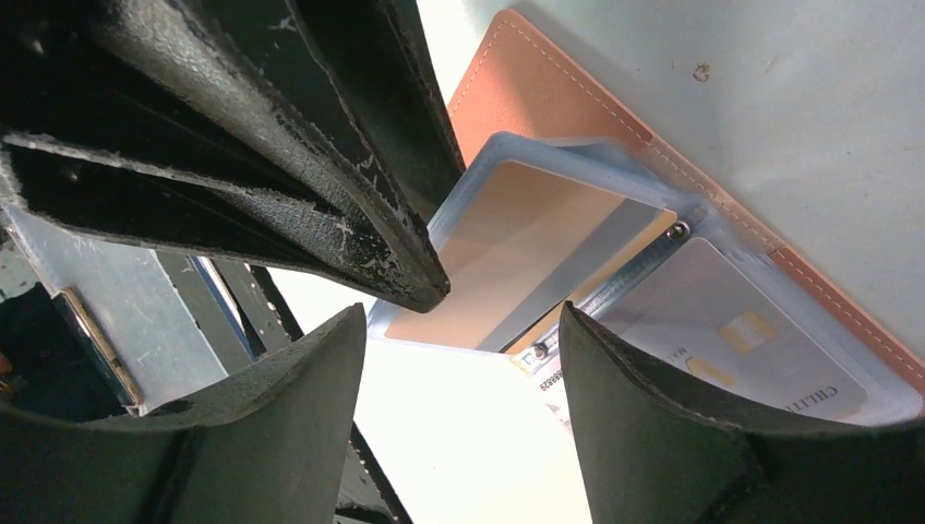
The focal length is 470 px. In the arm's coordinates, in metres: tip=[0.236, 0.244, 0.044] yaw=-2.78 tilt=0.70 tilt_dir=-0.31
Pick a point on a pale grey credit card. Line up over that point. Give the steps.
Pale grey credit card: at (695, 316)
Spot straight below the gripper: (465, 311)
Gap right in the picture: about 0.064 m
Gap up in the picture: about 0.013 m
Picture right, in the arm's axes = (cos(yaw), sin(yaw)) = (cos(-2.78), sin(-2.78)) = (-0.935, -0.354)
Picture up, in the arm's axes = (-sin(yaw), cos(yaw)) = (0.354, -0.935)
Move = gap right * picture right + gap up * picture up = 0.064 * (-0.935, -0.354) + 0.013 * (0.354, -0.935) = (-0.055, -0.035) m
New position = tip + move = (0.236, 0.244) + (-0.055, -0.035) = (0.181, 0.209) m
Length of the move = sqrt((-0.055)^2 + (-0.035)^2) = 0.065 m
Lined up before the move (within 0.02 m)? 0.065 >= 0.02, so no
